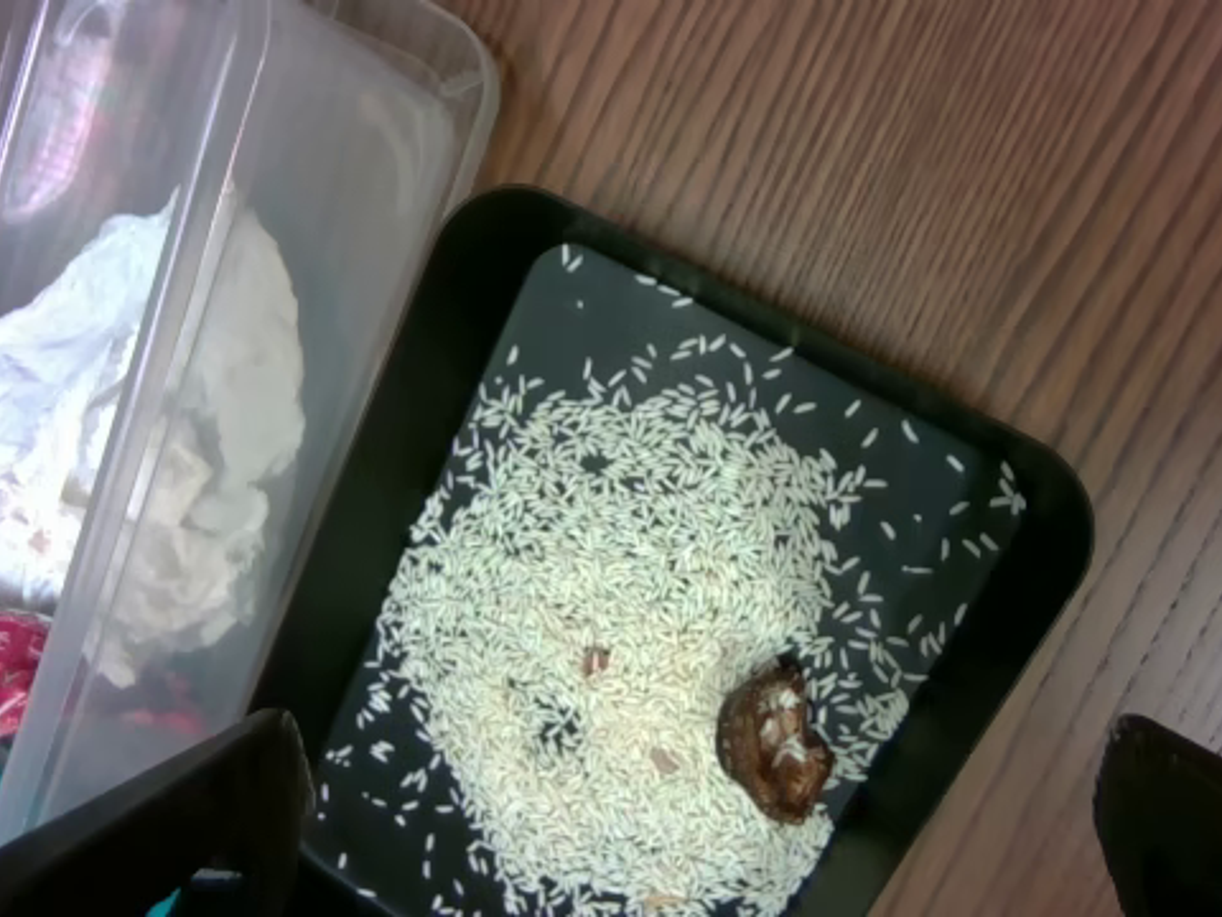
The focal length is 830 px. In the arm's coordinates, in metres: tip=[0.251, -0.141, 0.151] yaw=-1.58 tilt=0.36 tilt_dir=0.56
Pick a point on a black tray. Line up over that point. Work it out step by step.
Black tray: at (515, 225)
Where the gripper would land: (805, 505)
Gap right in the image ≈ -0.084 m
Gap up in the image ≈ 0.082 m
Image right, in the arm's axes = (cos(yaw), sin(yaw)) = (cos(-1.58), sin(-1.58)) = (-0.009, -1.000)
Image up, in the arm's axes = (-sin(yaw), cos(yaw)) = (1.000, -0.009)
Move = gap right × image right + gap up × image up = -0.084 × (-0.009, -1.000) + 0.082 × (1.000, -0.009) = (0.083, 0.083) m
New position = tip + move = (0.251, -0.141) + (0.083, 0.083) = (0.334, -0.058) m
Distance to move = √(0.083² + 0.083²) = 0.117 m
Lined up to begin with (within 0.02 m)? 0.117 ≥ 0.02, so no
